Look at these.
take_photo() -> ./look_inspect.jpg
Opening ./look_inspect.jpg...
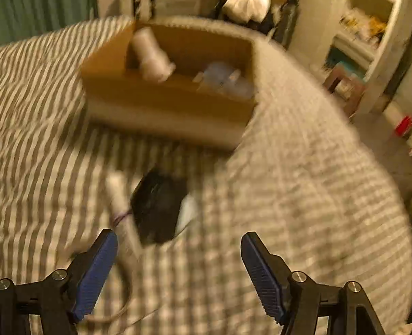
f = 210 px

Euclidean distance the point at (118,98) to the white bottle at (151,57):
139 mm.
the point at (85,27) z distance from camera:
426 mm.
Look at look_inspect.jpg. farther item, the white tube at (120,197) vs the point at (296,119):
The point at (296,119).
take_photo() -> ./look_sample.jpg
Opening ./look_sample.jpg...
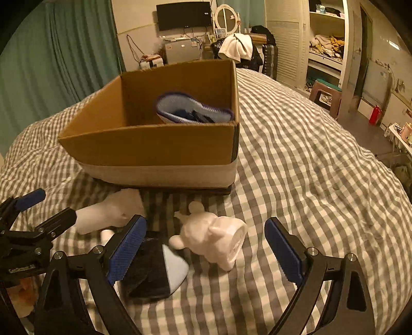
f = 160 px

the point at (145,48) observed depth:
1538 mm.
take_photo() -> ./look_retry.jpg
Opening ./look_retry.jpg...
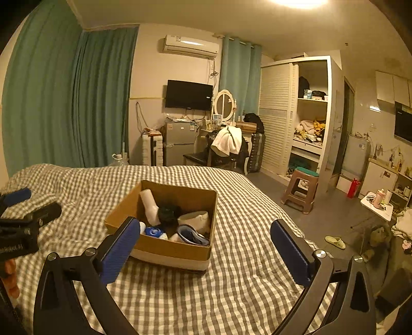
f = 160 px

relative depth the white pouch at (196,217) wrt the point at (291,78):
-1568 mm.
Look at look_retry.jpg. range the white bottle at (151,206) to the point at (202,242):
198 mm.
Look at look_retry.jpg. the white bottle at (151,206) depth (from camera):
399 mm.
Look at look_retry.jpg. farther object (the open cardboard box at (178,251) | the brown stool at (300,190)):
The brown stool.
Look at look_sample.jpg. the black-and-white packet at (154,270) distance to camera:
125 mm.
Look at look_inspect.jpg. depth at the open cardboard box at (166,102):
225 mm.
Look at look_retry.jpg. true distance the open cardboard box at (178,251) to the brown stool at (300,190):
2125 mm.
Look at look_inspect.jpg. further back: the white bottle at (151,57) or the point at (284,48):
The point at (284,48).
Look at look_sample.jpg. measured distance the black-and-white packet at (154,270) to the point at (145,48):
2393 mm.
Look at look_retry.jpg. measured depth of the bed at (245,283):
281 mm.
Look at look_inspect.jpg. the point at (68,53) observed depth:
378 mm.
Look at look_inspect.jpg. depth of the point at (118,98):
227 mm.
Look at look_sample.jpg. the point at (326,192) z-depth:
178 mm.
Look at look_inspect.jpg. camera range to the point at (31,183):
198 mm.
